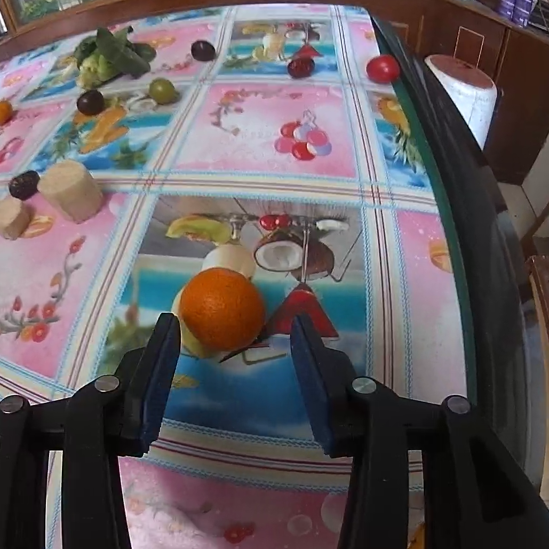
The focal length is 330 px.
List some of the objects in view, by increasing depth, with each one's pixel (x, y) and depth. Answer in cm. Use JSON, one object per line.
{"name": "orange fruit", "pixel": [221, 307], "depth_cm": 11.8}
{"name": "beige cylindrical block", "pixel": [67, 185], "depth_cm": 17.6}
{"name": "dark purple fruit", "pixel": [23, 186], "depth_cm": 21.2}
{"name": "red tomato", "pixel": [383, 69], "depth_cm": 25.4}
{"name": "green lime", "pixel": [162, 92], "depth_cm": 26.6}
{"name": "dark purple fruit", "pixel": [301, 67], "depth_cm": 27.3}
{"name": "dark purple fruit", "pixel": [92, 102], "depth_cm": 27.7}
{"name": "dark purple fruit", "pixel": [201, 50], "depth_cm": 31.8}

